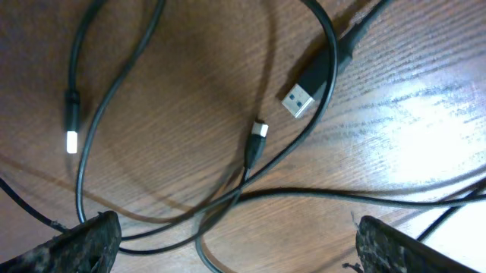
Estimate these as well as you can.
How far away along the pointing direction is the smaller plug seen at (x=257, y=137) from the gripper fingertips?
around 5.6 centimeters
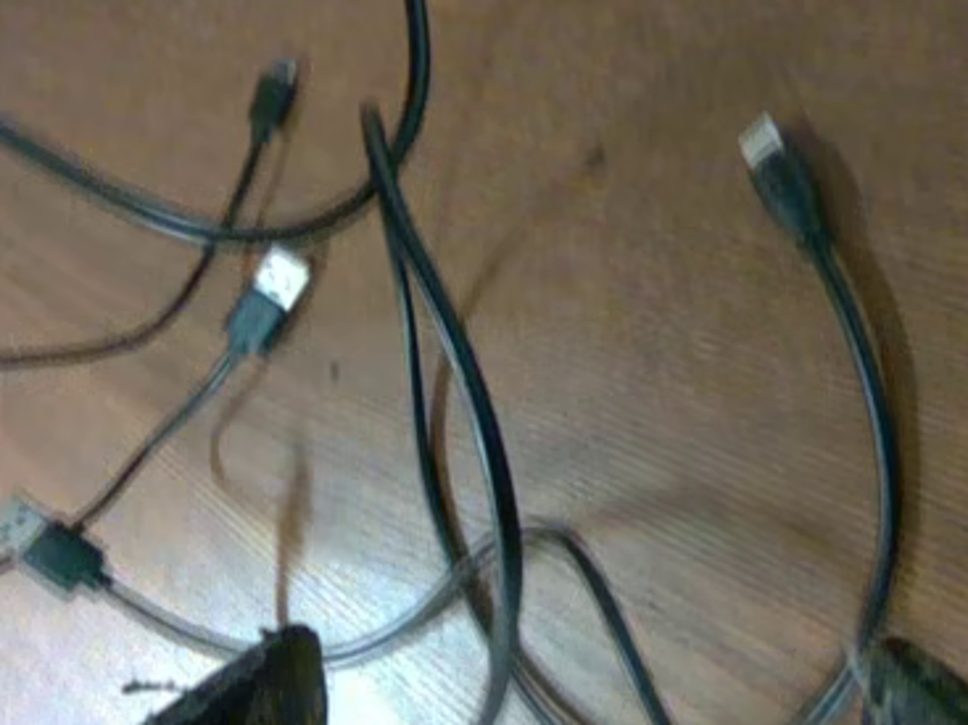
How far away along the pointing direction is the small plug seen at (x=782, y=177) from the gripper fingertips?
around 9.7 centimeters
